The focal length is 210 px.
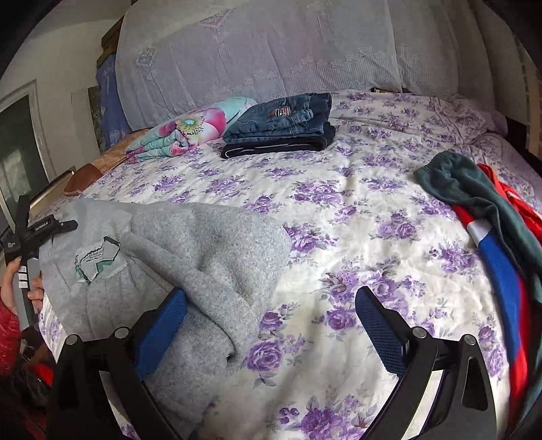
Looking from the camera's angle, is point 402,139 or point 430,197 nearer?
point 430,197

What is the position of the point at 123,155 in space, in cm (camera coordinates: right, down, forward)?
(-66.7, -33.8, 71.1)

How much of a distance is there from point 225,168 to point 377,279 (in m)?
0.35

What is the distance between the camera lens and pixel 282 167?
0.34 metres

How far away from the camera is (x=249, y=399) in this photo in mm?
88

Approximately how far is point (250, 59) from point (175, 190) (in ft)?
2.30

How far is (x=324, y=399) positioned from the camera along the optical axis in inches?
3.34

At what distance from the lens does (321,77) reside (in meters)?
0.60

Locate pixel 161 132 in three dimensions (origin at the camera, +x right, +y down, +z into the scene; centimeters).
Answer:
(-36.0, -31.9, 55.3)

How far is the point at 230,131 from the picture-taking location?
439mm

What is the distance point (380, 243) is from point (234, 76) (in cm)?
90.9

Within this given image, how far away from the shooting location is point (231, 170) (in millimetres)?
383

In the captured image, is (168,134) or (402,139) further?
(168,134)

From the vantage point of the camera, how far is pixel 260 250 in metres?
0.13

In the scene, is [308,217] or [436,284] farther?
[308,217]

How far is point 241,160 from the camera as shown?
1.417 ft

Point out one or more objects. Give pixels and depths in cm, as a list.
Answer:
- folded floral quilt (190,129): 51.8 cm

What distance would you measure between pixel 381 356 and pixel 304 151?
40.6cm
